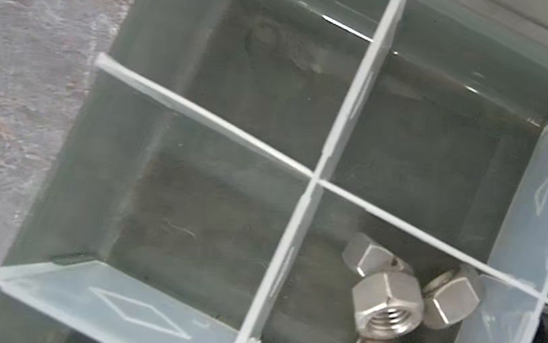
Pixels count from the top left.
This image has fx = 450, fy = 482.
Q1. I need to know: is the surface at (x=7, y=46) over 100 millimeters from the camera?
A1. yes

Q2. Estimate the distance between the camera and the surface at (x=244, y=334). I need it in mm. Use a full sentence.
A2. The distance from the camera to the surface at (x=244, y=334) is 130 millimeters.

Q3. I want to know how far the surface at (x=180, y=183) is from the camera. I need it in mm. Use a full sentence.
A3. The camera's distance to the surface at (x=180, y=183) comes out to 194 millimeters.

Q4. closer to camera: the surface at (x=172, y=278) or the surface at (x=14, y=270)? Use a full sentence.
A4. Between the surface at (x=172, y=278) and the surface at (x=14, y=270), the one that comes first in depth is the surface at (x=14, y=270).

Q5. I need the depth offset of the surface at (x=281, y=3) relative to the surface at (x=127, y=315), please. I need it in mm. Use a full sentence.
A5. The surface at (x=281, y=3) sits deeper in the scene than the surface at (x=127, y=315), by 39 millimeters.

Q6. Give an estimate of the distance between the surface at (x=172, y=278) and the surface at (x=180, y=183). I need it in mm. Use a full sentence.
A6. The straight-line distance between the surface at (x=172, y=278) and the surface at (x=180, y=183) is 36 millimeters.

Q7. Measure the surface at (x=281, y=3) to the surface at (x=244, y=334), straight line. I need it in mm. Use a full sentence.
A7. The Euclidean distance from the surface at (x=281, y=3) to the surface at (x=244, y=334) measures 126 millimeters.

